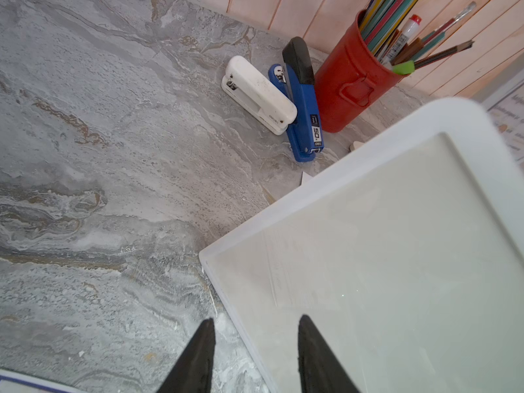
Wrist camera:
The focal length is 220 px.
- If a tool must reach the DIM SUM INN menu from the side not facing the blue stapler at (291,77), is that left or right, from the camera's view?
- right
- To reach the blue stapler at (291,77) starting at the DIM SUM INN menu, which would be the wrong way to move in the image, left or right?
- right
